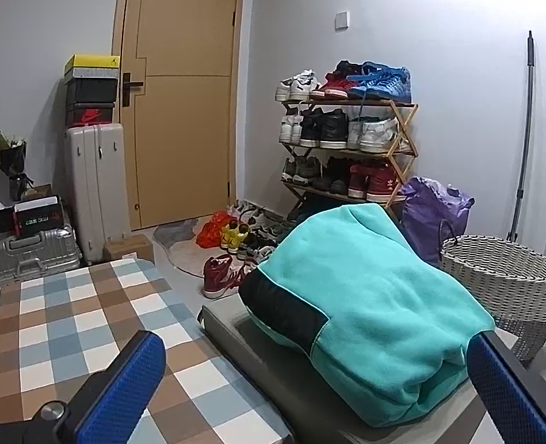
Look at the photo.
Pixel column 457, row 405 sits 0.8 feet from the camera.
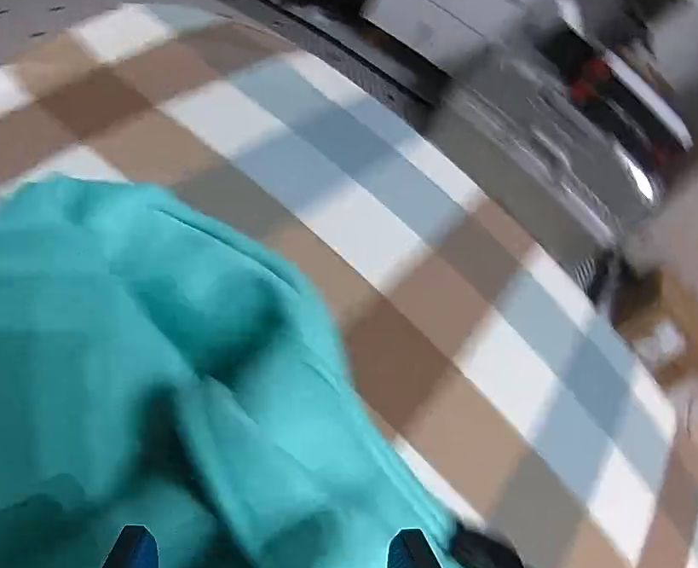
Pixel column 239, row 81 sits 1.1 feet from the camera.
